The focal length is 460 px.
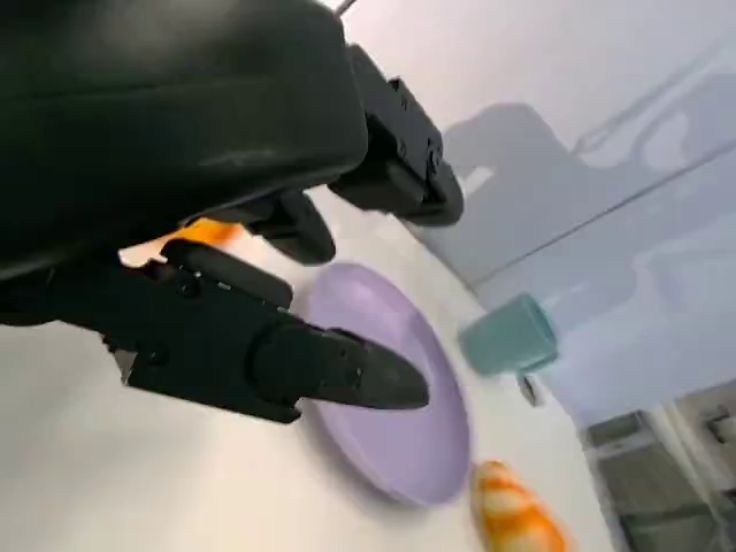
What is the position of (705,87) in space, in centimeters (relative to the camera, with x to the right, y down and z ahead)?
(35.0, -20.1, 47.2)

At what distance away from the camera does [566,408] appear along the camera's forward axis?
76.8cm

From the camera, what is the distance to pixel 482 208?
604 mm

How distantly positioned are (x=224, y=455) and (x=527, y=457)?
41.3 cm

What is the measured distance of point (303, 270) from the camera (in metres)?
0.375

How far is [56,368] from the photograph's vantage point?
19.4cm

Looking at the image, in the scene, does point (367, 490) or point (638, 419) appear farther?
point (638, 419)

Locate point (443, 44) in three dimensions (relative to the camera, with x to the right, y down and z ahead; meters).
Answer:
(0.076, -0.257, 0.493)

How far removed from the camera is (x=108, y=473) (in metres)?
0.189

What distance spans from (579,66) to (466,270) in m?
0.299

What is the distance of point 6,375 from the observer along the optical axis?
178 millimetres

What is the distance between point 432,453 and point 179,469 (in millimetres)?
213

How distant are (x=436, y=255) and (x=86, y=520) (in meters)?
0.542

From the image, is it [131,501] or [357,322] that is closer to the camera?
[131,501]

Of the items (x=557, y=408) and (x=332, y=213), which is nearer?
(x=332, y=213)

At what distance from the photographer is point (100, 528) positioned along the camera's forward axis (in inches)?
6.93

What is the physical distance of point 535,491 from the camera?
506 millimetres

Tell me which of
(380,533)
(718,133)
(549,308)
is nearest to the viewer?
(380,533)

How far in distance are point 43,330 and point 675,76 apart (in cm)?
58.8

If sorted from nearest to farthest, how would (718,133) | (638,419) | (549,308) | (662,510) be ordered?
(718,133) < (549,308) < (638,419) < (662,510)

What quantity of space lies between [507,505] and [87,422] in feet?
1.057

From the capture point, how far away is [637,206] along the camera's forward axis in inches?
22.09

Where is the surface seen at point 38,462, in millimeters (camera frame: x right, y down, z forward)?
(-129, 71, 171)
